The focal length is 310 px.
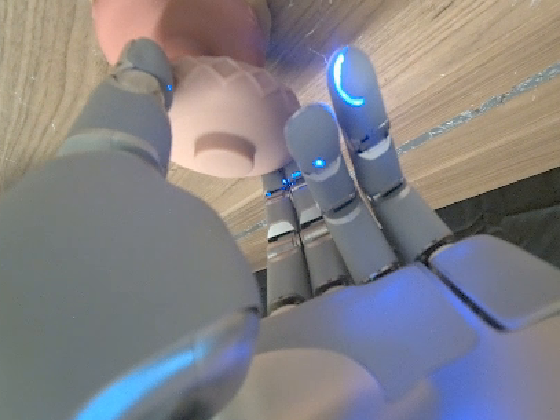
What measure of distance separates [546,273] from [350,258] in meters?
0.056

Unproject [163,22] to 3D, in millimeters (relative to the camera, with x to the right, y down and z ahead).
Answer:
(-51, -77, 149)

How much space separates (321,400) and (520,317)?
0.137 ft

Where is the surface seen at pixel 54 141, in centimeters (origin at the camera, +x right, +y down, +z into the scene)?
(-19.6, -5.6, 30.8)

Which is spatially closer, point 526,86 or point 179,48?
point 179,48

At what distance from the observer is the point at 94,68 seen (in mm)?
230

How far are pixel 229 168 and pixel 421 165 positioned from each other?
319mm

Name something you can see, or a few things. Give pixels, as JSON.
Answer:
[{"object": "pink ring", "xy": [229, 114]}]

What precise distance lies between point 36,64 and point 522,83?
0.372m

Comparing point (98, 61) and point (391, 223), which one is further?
point (98, 61)

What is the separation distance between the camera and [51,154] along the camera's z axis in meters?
0.326

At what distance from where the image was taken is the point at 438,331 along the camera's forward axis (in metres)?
0.059

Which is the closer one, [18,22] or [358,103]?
[358,103]

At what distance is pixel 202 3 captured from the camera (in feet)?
0.484

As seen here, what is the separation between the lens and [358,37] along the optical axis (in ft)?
0.679

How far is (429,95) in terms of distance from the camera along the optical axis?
261 millimetres

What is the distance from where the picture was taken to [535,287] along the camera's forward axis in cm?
5.7

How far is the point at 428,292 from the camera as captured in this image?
6.6 cm
